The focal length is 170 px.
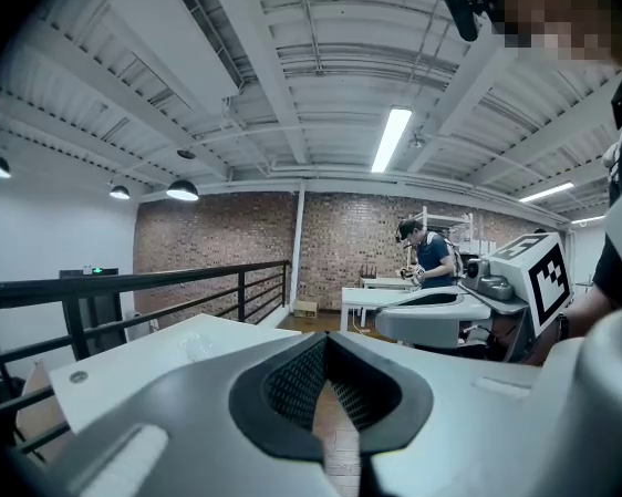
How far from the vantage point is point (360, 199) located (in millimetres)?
3087

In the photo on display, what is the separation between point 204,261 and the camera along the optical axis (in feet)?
11.76

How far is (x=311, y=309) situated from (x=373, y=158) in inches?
116.85

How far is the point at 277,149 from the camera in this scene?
281.3 centimetres

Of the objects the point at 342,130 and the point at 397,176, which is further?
the point at 397,176

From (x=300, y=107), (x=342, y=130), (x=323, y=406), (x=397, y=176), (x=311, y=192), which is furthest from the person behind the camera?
(x=311, y=192)

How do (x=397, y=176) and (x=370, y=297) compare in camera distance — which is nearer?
(x=370, y=297)

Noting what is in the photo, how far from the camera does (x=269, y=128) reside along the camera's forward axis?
172.6 centimetres

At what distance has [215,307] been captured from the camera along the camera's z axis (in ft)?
11.41

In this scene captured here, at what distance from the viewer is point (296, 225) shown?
3.28 metres

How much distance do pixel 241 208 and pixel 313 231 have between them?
167.7cm

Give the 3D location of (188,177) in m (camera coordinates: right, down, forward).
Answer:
(-3.311, -1.898, 3.845)

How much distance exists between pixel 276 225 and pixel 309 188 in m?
0.98

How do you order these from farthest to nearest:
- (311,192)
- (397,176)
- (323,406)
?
(311,192), (397,176), (323,406)

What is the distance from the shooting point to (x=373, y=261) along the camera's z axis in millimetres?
2988

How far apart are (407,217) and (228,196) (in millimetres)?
3851

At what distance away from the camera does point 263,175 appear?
11.532 feet

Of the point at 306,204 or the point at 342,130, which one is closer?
the point at 342,130

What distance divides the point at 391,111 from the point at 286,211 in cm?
256.1

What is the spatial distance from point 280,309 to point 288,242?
1.26 metres

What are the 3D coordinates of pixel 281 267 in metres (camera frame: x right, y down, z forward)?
(-0.585, 0.373, 3.309)

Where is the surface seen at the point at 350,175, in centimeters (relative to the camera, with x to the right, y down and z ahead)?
(67.8, -129.6, 277.0)

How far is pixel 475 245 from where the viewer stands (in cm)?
255.3
